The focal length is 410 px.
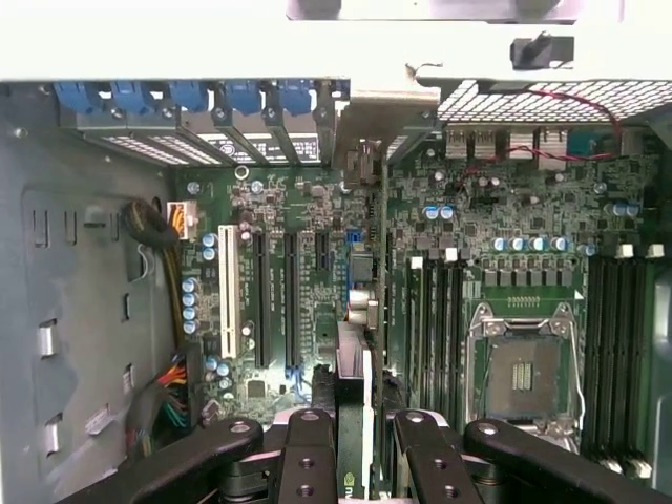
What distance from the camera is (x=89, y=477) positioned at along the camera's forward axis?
7.22 inches

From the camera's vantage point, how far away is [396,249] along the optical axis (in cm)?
27.7

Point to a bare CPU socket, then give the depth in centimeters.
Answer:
[521,372], 28.2 centimeters

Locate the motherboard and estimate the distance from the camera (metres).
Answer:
(473, 225), 0.276 metres

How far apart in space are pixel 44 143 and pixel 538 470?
0.190 m

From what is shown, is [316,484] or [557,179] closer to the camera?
[316,484]

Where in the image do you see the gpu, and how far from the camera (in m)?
(355,408), 0.126 m

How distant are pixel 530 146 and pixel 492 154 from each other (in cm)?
2.2

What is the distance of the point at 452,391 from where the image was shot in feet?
0.926

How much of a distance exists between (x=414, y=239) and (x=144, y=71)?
19.5 cm

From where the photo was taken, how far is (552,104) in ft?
0.654

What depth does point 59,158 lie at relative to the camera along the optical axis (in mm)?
164

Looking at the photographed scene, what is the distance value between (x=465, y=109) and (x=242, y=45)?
13.0cm

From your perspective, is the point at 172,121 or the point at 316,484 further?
the point at 172,121

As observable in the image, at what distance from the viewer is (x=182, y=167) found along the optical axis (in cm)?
27.0

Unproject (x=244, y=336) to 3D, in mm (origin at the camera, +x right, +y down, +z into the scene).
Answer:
(-61, 53, 277)

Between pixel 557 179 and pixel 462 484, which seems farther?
pixel 557 179

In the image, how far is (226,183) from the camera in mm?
273

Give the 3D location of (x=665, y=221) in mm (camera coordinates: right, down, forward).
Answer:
(219, -24, 271)

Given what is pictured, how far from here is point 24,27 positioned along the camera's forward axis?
0.118m
